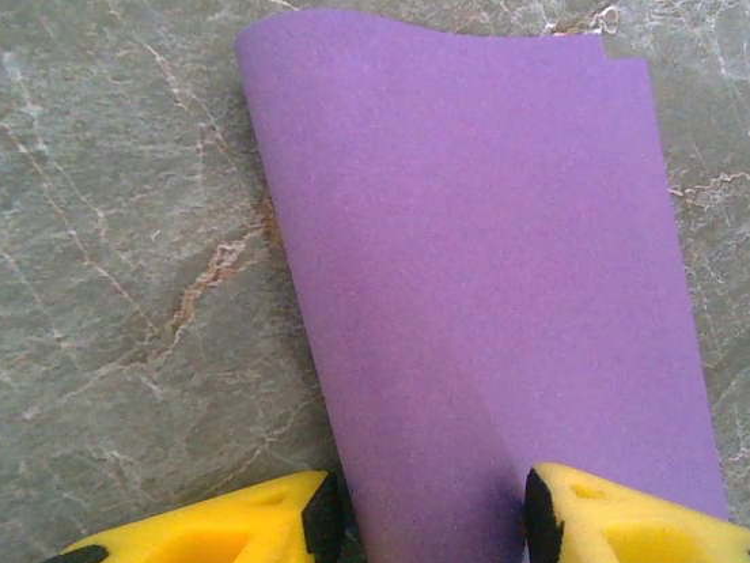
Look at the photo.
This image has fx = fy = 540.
Give me the range from the camera to the purple paper sheet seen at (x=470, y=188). Tell me briefly.
Depth: 10.1 centimetres.
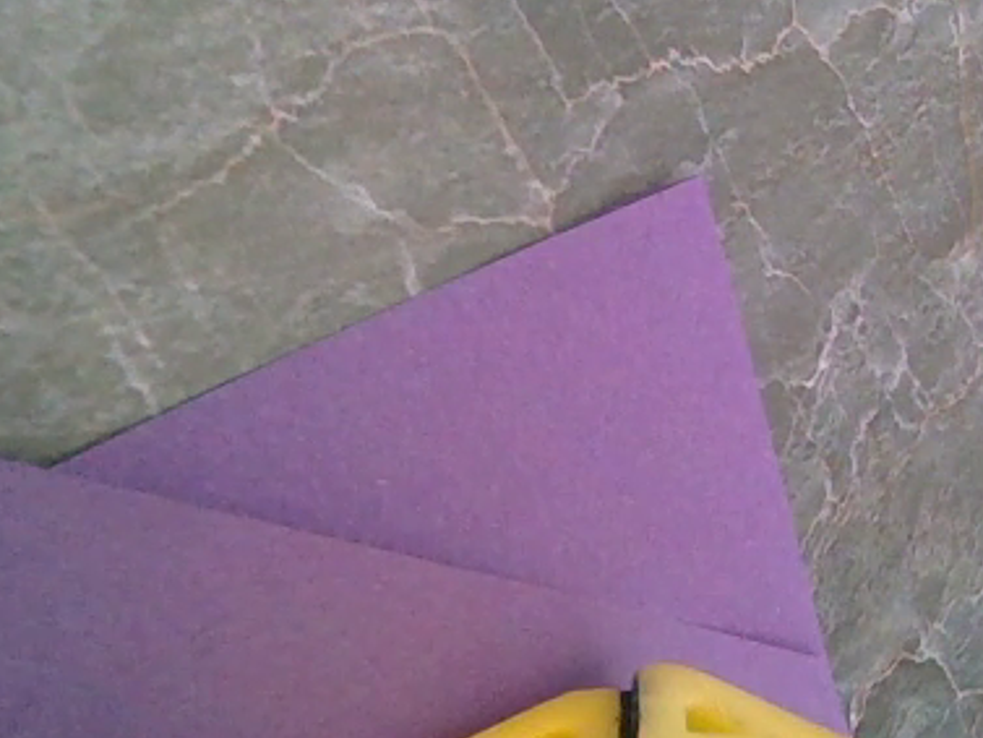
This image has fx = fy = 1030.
Give me the range from the camera to the purple paper sheet seen at (x=551, y=423). Tell me briefly.
Depth: 8.9 centimetres.
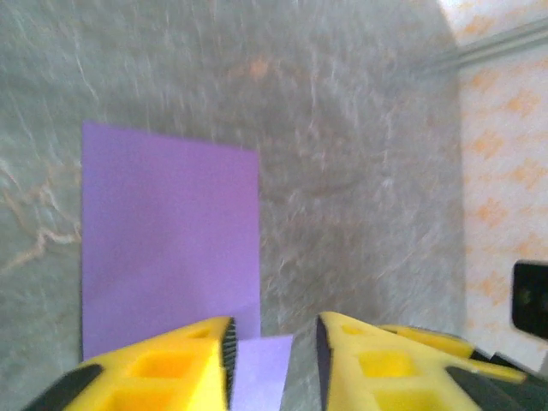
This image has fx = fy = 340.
Give me the range from the camera to the purple paper seen at (x=169, y=205). Tell me briefly.
Depth: 15.8 centimetres.
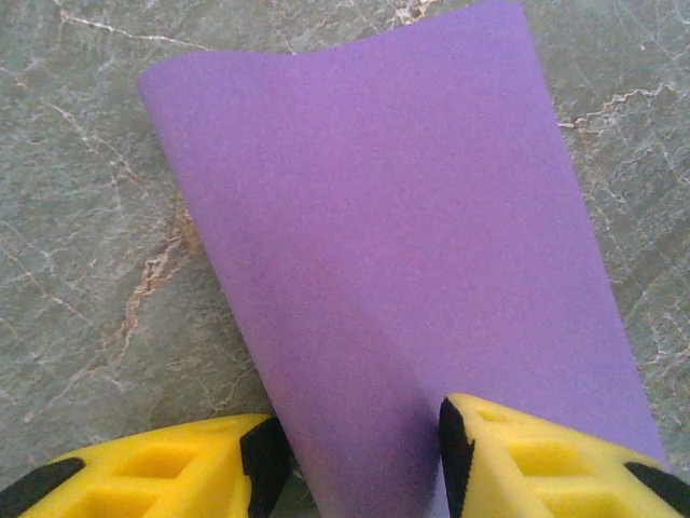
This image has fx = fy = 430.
Give me the range from the camera to the purple paper sheet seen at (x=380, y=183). Tell me briefly.
Depth: 9.3 centimetres.
